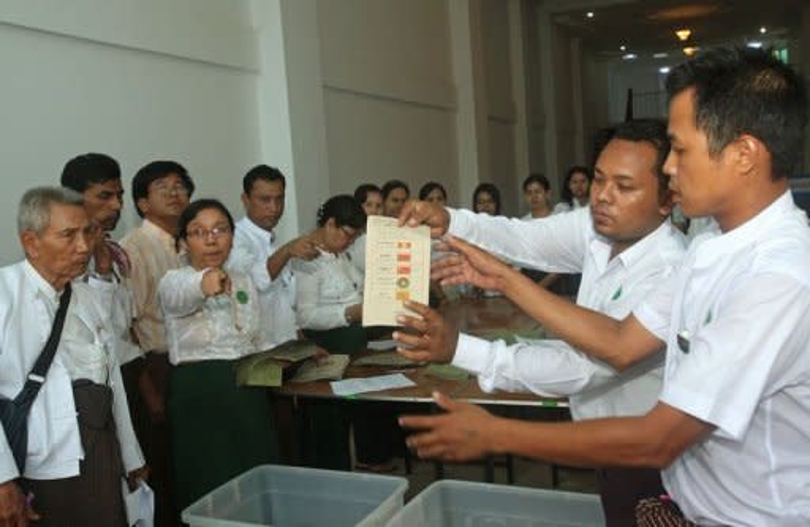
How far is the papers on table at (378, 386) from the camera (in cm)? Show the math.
Edge pixels: (331, 390), (409, 378)
Physical size ≈ 30.6 cm
Size in pixels = √((409 − 331)² + (390 − 378)²) = 79 px
Focal length ≈ 730 px
Distance from the camera = focal length × physical size ÷ size in pixels = 730 × 30.6 ÷ 79 = 282.8 cm
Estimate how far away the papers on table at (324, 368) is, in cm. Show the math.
Edge pixels: (291, 380), (349, 356)
Physical size ≈ 25.7 cm
Size in pixels = √((349 − 291)² + (380 − 356)²) = 63 px
Distance from the camera = focal length × physical size ÷ size in pixels = 730 × 25.7 ÷ 63 = 297.8 cm
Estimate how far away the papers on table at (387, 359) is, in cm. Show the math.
Edge pixels: (353, 361), (420, 364)
Physical size ≈ 28.9 cm
Size in pixels = √((420 − 353)² + (364 − 361)²) = 67 px
Distance from the camera = focal length × physical size ÷ size in pixels = 730 × 28.9 ÷ 67 = 314.9 cm
